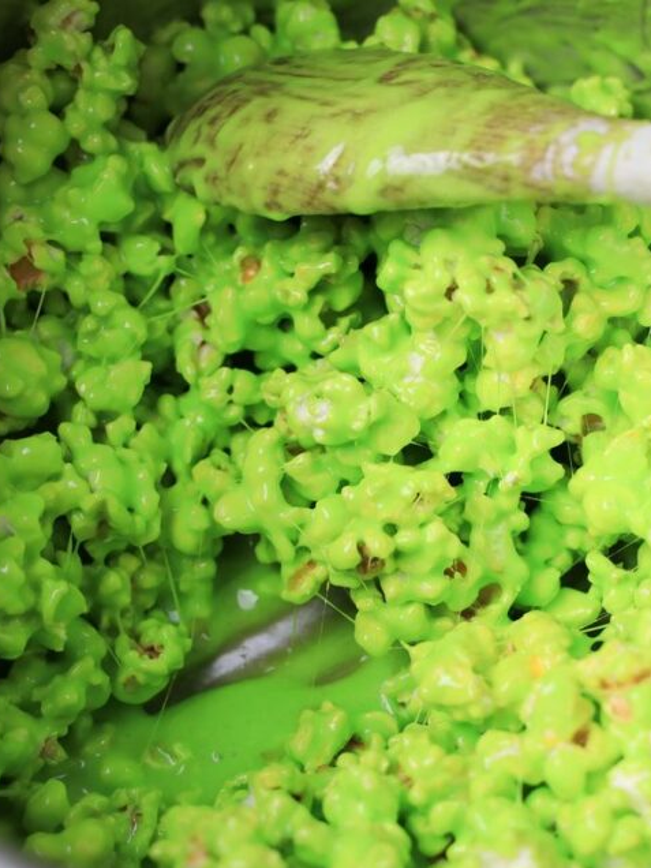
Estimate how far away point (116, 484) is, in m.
0.548
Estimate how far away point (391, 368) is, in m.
0.551
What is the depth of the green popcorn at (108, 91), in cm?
55.8
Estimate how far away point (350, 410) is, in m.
0.549
